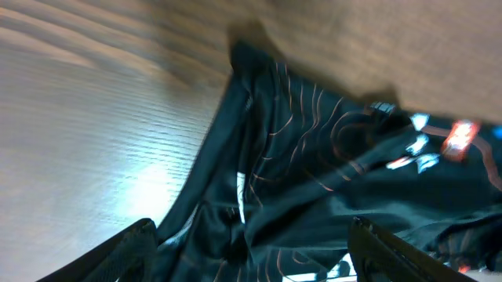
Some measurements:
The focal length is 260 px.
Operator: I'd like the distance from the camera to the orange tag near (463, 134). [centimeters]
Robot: The estimated depth of the orange tag near (463, 134) from the camera is 23.5 centimeters.
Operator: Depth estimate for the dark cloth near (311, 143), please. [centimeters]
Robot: The camera sees the dark cloth near (311, 143) at a depth of 18.1 centimeters.
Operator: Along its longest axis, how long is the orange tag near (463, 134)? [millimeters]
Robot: The object referred to as the orange tag near (463, 134) is roughly 40 millimeters long.
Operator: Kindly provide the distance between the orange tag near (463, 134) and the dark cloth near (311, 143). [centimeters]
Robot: The 3D distance between the orange tag near (463, 134) and the dark cloth near (311, 143) comes to 16.4 centimeters.
